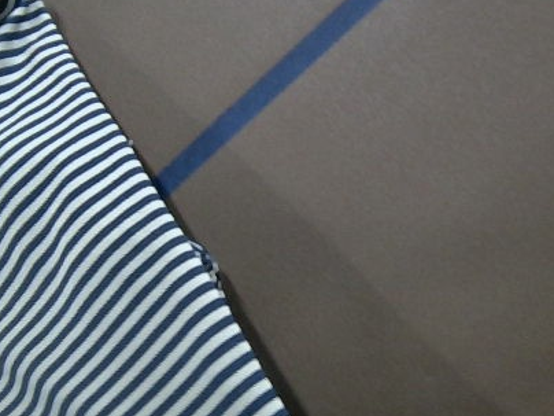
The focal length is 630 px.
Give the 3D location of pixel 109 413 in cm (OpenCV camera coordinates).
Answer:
(-5.5, 6.8, 21.2)

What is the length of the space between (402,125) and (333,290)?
58mm

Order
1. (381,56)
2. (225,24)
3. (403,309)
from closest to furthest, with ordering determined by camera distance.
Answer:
(403,309)
(381,56)
(225,24)

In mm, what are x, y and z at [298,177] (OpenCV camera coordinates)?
(7, -10, 217)

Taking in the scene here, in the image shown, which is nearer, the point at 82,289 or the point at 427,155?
the point at 427,155

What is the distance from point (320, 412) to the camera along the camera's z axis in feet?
0.647

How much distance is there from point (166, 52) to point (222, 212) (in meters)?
0.069

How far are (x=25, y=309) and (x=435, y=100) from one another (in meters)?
0.163

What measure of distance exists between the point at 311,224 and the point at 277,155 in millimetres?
28

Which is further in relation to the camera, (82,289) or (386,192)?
(82,289)

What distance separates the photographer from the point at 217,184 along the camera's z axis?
0.228 m

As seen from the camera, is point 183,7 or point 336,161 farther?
point 183,7

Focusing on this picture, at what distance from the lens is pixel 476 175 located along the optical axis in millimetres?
194

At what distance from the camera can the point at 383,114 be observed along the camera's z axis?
0.210 meters

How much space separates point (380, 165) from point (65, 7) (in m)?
0.154

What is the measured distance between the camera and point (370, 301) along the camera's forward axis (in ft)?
0.652

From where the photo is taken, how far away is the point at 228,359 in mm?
198

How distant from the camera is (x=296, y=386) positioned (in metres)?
0.202

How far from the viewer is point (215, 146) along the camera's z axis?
0.231 m

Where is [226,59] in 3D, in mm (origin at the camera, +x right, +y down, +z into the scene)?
(-18, -55, 237)

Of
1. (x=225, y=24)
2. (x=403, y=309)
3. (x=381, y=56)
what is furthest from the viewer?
(x=225, y=24)

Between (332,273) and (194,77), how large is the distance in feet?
0.304

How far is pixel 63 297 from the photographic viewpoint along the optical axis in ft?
0.753
